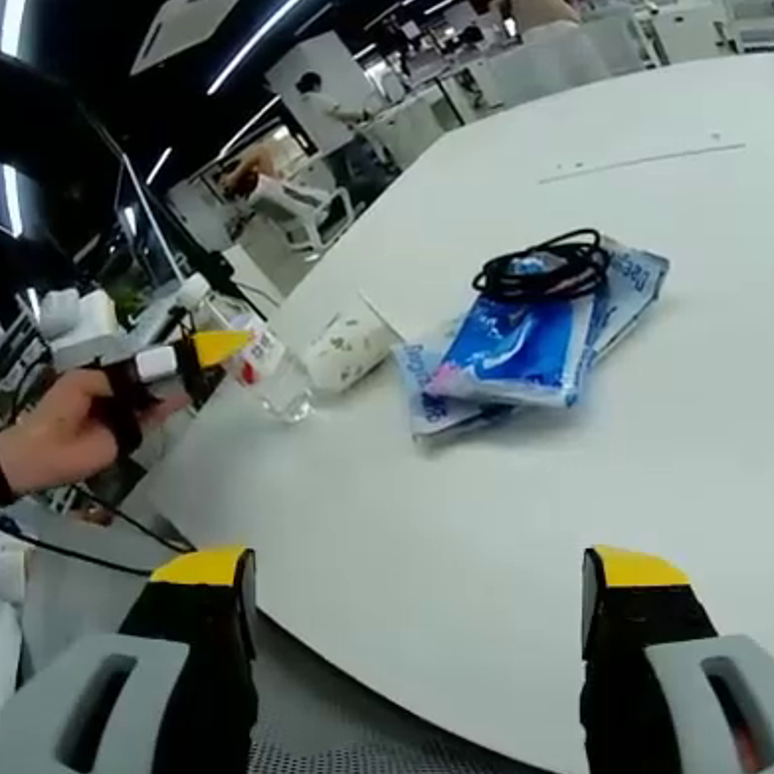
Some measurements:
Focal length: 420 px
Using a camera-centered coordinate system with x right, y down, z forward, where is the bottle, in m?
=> (-0.129, 0.001, 0.363)
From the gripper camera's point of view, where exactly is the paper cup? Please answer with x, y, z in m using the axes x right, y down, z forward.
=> (-0.043, -0.023, 0.362)
